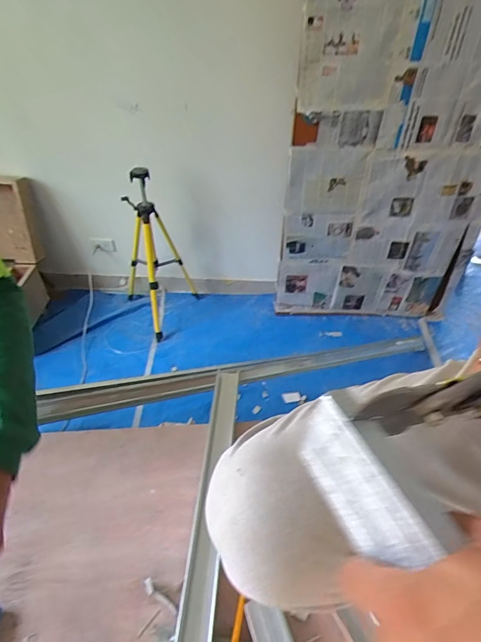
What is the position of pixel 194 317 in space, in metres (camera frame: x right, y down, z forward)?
(-0.248, -0.022, 2.088)

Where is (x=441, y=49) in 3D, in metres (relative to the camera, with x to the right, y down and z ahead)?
(0.659, -0.887, 1.259)

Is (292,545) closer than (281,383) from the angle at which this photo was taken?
Yes

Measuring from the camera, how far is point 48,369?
1.78 m

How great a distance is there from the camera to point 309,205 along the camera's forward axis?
164.4cm

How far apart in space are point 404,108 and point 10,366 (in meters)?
1.50

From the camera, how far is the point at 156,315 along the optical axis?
2.06 metres

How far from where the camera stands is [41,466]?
71.7cm

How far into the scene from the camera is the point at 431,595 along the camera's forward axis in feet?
0.48

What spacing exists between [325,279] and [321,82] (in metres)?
0.88

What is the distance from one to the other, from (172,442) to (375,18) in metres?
1.36

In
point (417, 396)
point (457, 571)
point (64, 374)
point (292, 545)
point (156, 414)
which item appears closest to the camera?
point (457, 571)

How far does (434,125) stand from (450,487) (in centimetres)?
153.5

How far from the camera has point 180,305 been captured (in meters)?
2.15

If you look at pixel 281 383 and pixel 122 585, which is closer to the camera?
pixel 122 585

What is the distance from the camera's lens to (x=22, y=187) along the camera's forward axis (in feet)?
5.86

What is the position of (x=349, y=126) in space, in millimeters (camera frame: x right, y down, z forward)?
(401, -716, 1414)

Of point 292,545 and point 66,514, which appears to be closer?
point 292,545

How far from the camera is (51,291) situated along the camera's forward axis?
2330mm

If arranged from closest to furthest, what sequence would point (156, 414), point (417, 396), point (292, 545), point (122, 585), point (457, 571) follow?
1. point (457, 571)
2. point (417, 396)
3. point (292, 545)
4. point (122, 585)
5. point (156, 414)

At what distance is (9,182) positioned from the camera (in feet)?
5.83

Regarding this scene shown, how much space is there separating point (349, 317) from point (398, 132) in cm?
94.2

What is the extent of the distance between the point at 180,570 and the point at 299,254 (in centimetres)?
146.8
